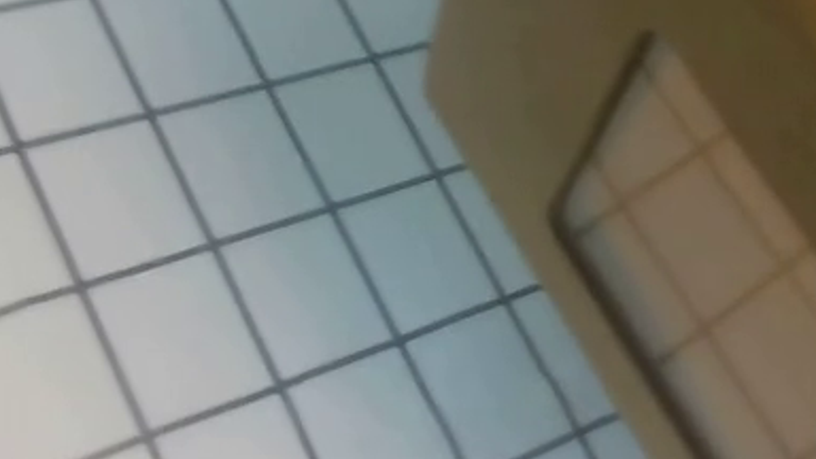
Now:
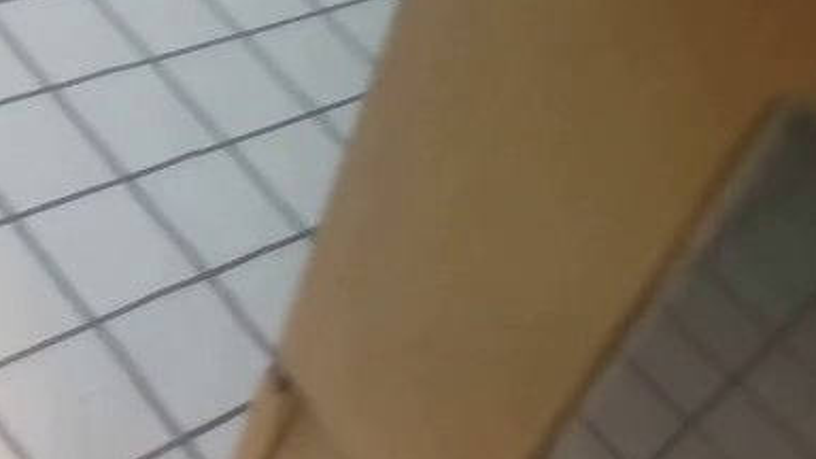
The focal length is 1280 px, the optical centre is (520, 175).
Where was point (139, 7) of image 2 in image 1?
out of view
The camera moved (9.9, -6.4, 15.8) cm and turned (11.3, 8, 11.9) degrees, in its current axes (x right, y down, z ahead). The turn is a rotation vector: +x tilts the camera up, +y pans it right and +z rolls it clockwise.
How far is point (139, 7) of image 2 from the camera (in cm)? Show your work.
Match in image 1: out of view, so can't triangulate
Depth by eye ≈ 51.3 cm
